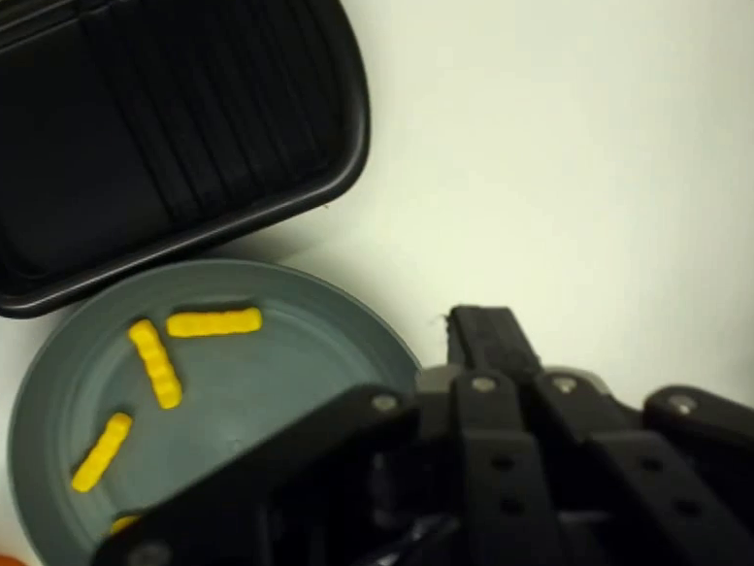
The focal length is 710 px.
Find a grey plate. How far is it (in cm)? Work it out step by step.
Location: (260, 376)
Edge pixels: (17, 502), (337, 288)
Size in pixels = √((337 − 17)² + (502 − 288)²) = 385 px
True size ≈ 22.6 cm
Depth = focal length × true size / size in pixels = 710 × 22.6 / 385 = 41.7 cm
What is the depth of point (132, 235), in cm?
40.8
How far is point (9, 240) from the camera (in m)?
0.409
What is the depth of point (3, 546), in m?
0.458
